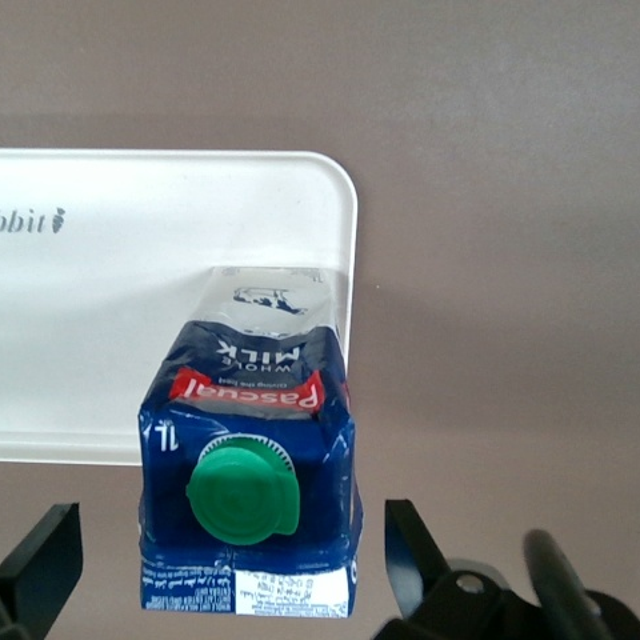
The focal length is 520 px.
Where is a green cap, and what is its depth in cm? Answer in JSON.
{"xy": [244, 487], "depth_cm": 15.7}
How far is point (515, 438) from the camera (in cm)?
37.7
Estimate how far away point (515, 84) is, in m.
0.31
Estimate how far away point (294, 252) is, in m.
0.34
